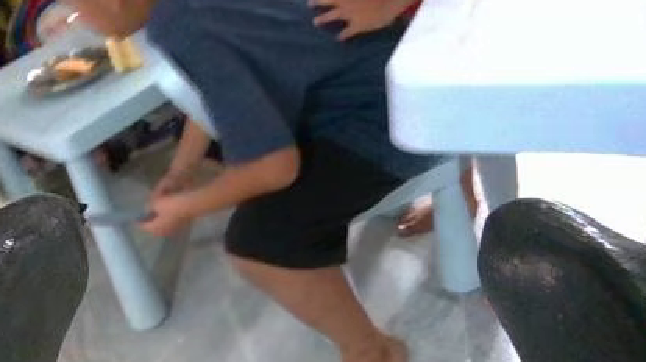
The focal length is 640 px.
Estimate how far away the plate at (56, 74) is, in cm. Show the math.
True size ≈ 16.4 cm
Edges: (27, 81), (109, 62)
Apparent size = √((109 - 27)² + (81 - 62)²) = 84 px
Distance = focal length · true size / apparent size = 640 · 16.4 / 84 = 125.0 cm
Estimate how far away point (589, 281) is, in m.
0.08
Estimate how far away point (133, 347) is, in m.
1.24
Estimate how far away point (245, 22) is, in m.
0.79
